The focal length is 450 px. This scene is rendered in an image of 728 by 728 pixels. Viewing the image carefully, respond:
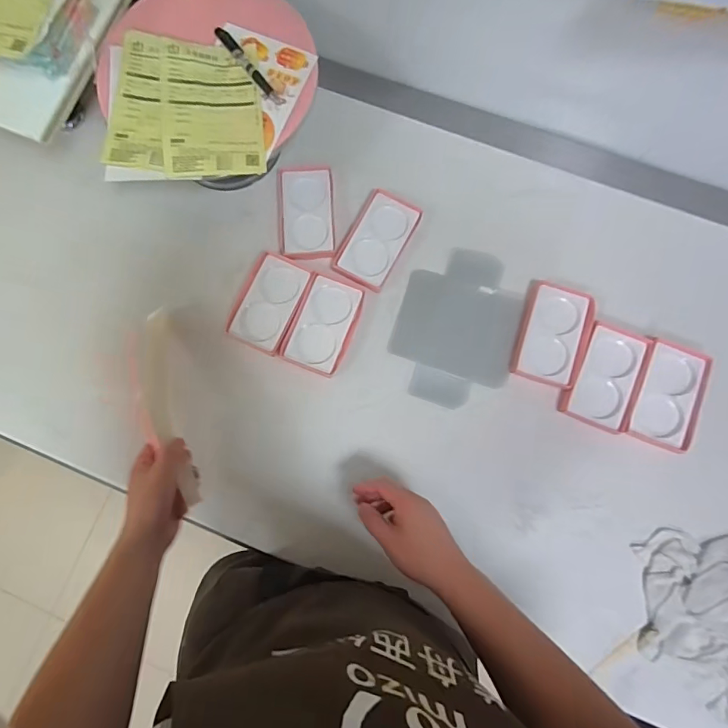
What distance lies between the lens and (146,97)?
568 millimetres

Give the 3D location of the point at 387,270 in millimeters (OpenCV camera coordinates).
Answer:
(31, -142, 696)

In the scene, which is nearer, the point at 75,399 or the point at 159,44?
the point at 159,44

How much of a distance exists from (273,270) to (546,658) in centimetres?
56.5

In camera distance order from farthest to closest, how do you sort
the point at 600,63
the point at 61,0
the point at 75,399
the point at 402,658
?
the point at 600,63
the point at 75,399
the point at 61,0
the point at 402,658

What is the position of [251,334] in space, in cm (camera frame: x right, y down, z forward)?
(-17.3, -4.5, 66.1)

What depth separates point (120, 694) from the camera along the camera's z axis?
14.75 inches

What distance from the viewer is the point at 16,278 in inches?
25.52

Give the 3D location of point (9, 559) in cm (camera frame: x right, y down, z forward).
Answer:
(-138.8, 76.0, 158.4)

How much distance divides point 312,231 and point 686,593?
2.371 ft

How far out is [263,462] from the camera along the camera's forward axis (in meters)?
0.676

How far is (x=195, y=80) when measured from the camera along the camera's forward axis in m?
0.568

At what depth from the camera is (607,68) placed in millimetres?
761

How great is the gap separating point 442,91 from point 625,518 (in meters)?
0.740

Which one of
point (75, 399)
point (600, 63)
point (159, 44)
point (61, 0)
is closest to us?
point (61, 0)

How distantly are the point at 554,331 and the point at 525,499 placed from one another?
0.245 m

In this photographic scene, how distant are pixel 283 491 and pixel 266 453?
0.205 feet

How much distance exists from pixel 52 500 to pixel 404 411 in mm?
1623

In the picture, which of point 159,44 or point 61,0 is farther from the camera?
point 159,44

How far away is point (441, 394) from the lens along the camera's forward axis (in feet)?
2.217

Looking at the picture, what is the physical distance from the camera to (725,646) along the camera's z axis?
63.9 cm

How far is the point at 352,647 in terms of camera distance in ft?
1.032

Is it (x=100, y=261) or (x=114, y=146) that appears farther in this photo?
(x=100, y=261)
